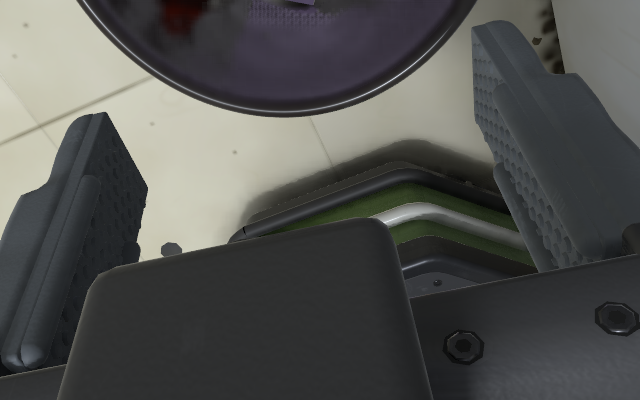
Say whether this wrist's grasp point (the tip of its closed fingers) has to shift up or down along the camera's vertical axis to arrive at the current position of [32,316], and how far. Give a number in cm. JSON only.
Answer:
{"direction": "down", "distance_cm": 4.4}

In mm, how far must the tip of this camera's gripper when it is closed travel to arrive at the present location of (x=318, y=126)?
560

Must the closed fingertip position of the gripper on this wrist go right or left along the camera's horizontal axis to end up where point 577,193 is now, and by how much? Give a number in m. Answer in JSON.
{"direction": "right", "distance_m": 0.049}

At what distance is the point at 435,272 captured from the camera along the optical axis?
1.733 ft

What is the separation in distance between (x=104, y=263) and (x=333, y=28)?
1.247 ft

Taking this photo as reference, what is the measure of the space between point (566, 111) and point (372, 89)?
283 mm

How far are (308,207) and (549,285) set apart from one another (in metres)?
0.59

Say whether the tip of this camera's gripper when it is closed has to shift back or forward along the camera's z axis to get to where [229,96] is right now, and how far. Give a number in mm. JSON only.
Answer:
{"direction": "forward", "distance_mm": 232}

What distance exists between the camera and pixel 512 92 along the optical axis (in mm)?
120

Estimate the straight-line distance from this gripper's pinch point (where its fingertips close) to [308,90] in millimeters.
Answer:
255

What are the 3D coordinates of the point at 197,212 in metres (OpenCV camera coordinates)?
(-0.164, 0.017, 0.774)

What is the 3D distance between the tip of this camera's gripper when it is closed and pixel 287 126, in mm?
559

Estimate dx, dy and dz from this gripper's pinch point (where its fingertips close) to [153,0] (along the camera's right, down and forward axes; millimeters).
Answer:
(-112, -118, 255)

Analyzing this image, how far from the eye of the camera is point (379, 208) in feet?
2.07

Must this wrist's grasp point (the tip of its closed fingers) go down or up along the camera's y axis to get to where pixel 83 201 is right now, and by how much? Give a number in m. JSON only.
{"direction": "down", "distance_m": 0.024}

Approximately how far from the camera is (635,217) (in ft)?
0.29

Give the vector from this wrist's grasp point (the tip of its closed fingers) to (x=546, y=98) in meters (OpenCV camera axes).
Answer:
(0.051, 0.003, -0.042)

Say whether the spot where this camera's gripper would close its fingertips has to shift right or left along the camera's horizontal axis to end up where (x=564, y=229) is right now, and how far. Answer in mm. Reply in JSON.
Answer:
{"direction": "right", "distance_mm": 47}

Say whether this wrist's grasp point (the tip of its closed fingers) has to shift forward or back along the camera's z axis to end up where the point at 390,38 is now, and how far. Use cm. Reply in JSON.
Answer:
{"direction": "forward", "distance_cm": 25.3}

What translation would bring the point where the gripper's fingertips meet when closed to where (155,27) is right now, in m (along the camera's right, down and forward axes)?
(-0.106, -0.094, 0.239)
